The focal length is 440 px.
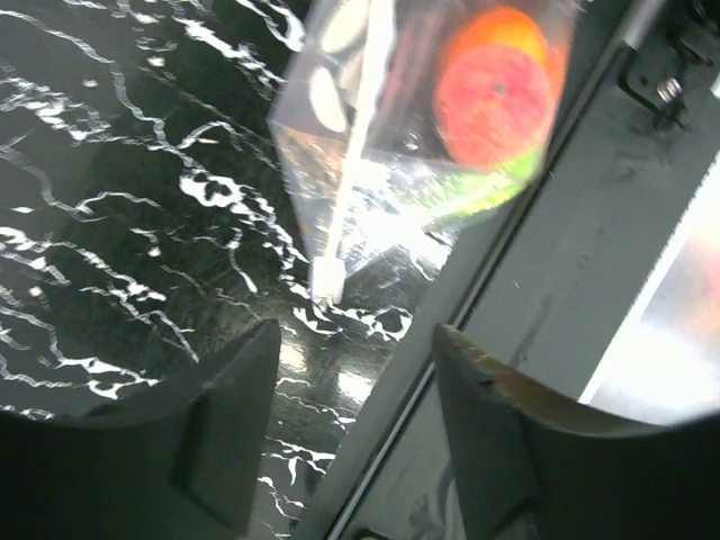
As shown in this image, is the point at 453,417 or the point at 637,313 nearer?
the point at 453,417

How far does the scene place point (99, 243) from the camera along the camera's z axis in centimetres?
31.9

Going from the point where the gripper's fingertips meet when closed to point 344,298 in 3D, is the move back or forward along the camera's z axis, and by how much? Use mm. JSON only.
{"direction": "forward", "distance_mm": 192}

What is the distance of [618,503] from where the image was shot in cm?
4.8

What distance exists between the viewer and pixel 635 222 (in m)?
0.355

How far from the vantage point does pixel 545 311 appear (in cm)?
35.5

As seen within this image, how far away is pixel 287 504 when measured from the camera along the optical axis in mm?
353

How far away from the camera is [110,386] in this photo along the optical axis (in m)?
0.330

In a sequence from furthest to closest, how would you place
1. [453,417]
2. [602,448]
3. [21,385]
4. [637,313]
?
[637,313] > [21,385] > [453,417] > [602,448]

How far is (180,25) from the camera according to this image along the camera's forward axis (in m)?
0.310

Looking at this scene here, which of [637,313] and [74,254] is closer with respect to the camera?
[74,254]

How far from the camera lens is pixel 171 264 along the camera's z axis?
326mm

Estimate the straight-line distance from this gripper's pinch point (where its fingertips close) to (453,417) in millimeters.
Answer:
46

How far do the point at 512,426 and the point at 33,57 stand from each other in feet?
1.266

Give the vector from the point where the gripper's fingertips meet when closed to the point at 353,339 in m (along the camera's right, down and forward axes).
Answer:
(-0.004, 0.032, 0.196)

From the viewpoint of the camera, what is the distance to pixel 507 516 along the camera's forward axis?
0.074 meters

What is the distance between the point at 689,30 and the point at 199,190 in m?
0.397

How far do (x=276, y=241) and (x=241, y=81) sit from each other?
0.390 ft

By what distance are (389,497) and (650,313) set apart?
267mm

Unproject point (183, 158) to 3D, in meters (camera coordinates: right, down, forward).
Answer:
(-0.130, -0.085, 0.319)

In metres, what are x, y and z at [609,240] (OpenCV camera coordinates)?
(0.202, -0.028, 0.354)

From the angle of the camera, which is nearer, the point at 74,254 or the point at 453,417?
the point at 453,417

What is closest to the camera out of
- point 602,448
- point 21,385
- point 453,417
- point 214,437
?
point 602,448

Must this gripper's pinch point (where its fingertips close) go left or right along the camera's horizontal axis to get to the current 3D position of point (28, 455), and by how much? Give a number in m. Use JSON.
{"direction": "left", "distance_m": 0.030}

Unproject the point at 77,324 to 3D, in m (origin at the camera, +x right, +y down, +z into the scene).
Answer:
(-0.212, 0.038, 0.323)

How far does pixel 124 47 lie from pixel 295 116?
0.128m

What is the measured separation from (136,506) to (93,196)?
31.6 centimetres
